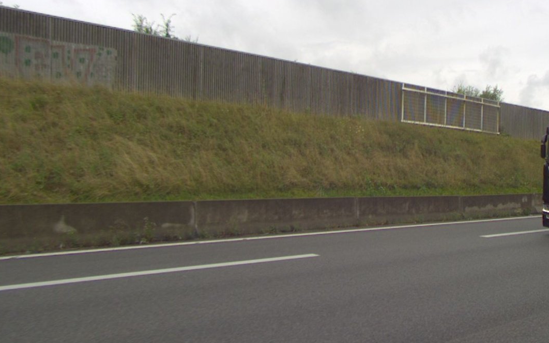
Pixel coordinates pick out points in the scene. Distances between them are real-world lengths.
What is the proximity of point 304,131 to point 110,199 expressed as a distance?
9619mm

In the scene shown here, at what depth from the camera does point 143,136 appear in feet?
60.5

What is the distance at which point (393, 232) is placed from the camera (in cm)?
1494

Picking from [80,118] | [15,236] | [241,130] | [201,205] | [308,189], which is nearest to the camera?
[15,236]

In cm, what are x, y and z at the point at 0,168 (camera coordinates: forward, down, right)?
(1485, -6, -715)

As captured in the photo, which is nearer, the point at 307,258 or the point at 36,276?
the point at 36,276

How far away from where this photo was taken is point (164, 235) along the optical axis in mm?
13376

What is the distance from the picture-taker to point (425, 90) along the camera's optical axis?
103ft

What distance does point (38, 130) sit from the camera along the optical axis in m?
16.6

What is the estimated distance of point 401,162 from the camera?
79.3 ft

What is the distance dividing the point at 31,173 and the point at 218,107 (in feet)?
29.3

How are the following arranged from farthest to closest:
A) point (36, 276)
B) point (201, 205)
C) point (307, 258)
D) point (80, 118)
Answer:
1. point (80, 118)
2. point (201, 205)
3. point (307, 258)
4. point (36, 276)

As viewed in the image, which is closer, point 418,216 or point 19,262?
point 19,262

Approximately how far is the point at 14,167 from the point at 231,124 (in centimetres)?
862

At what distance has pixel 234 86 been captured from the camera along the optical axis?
81.6 ft

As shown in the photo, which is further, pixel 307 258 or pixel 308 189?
pixel 308 189

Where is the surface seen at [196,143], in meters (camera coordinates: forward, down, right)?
(19.25, -0.97, -2.73)

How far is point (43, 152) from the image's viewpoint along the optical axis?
51.0 ft

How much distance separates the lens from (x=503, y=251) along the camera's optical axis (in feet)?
34.7

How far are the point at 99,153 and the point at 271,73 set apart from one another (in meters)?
11.2

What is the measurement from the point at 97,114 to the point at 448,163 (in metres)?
17.2

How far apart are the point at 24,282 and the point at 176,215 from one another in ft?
19.1

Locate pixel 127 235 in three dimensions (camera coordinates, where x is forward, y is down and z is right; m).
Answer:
(12.85, 1.47, -3.43)
